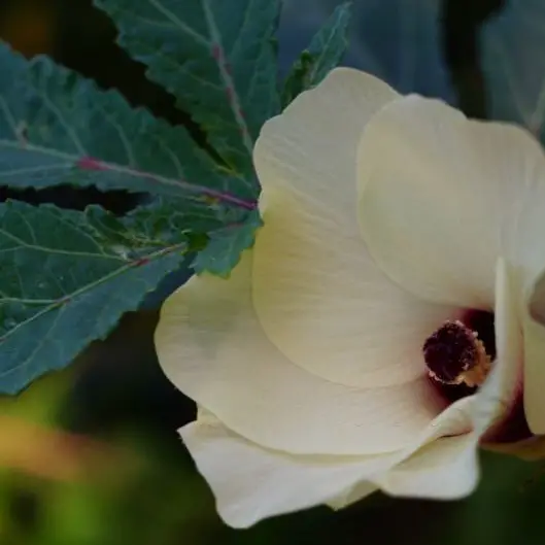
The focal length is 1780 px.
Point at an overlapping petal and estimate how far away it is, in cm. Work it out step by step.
Pixel: (361, 475)
Edge pixels: (215, 497), (512, 392)
Apparent size = √((512 − 215)² + (497 − 392)²) = 315 px
Physical size ≈ 5.0 cm
Distance = focal length × physical size / apparent size = 1780 × 5.0 / 315 = 28.3 cm
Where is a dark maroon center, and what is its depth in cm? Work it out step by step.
Pixel: (458, 351)
Edge pixels: (438, 390), (482, 310)
Apparent size = √((482 − 438)² + (390 − 310)²) = 91 px
Physical size ≈ 1.6 cm
Distance = focal length × physical size / apparent size = 1780 × 1.6 / 91 = 31.3 cm
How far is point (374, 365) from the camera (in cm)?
31.1
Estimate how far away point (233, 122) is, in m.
0.34
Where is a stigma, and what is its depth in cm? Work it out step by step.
Pixel: (456, 356)
Edge pixels: (434, 332), (481, 383)
Apparent size = √((481 − 434)² + (383 − 332)²) = 69 px
Physical size ≈ 1.2 cm
Distance = focal length × physical size / apparent size = 1780 × 1.2 / 69 = 31.0 cm
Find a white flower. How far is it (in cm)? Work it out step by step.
Pixel: (375, 307)
Edge pixels: (236, 523), (492, 125)
Apparent size = √((492 − 236)² + (523 − 125)²) = 473 px
Physical size ≈ 7.9 cm
Distance = focal length × physical size / apparent size = 1780 × 7.9 / 473 = 29.7 cm
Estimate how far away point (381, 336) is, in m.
0.31
